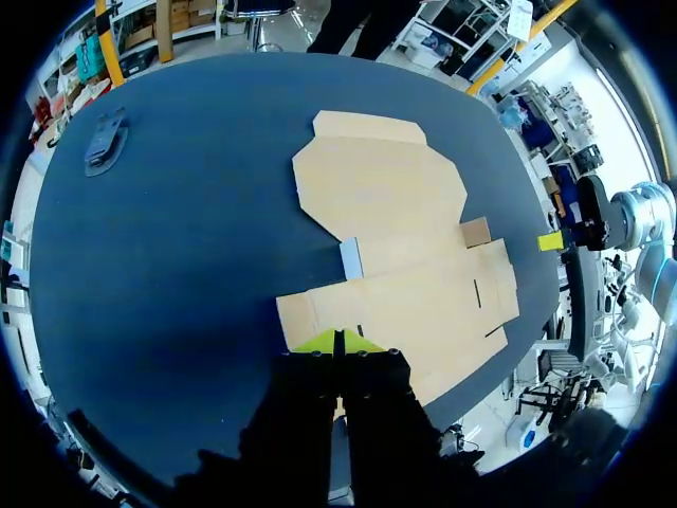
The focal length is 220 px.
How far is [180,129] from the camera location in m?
0.198

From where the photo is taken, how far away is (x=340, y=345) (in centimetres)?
9.0

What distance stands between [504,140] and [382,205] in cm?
55.6

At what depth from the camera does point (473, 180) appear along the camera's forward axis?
1.110 feet

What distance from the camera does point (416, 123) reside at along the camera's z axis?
32.6cm

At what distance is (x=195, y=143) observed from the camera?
0.202 metres

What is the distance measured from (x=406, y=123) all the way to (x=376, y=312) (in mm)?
290

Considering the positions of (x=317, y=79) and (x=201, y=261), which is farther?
(x=317, y=79)

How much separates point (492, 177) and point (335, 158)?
347 millimetres

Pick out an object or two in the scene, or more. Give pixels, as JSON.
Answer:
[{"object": "stand", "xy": [107, 143]}]

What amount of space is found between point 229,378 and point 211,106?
0.324 metres

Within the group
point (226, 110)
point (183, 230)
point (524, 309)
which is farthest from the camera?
point (524, 309)

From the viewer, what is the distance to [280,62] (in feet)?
0.900

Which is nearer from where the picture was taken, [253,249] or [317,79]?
[253,249]

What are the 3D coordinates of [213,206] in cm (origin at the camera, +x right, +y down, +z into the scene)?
(-12.7, -4.1, 19.5)

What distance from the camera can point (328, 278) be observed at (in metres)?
0.216

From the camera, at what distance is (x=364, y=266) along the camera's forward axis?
0.229m

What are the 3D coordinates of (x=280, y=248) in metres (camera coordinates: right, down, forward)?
(-0.057, 0.000, 0.208)
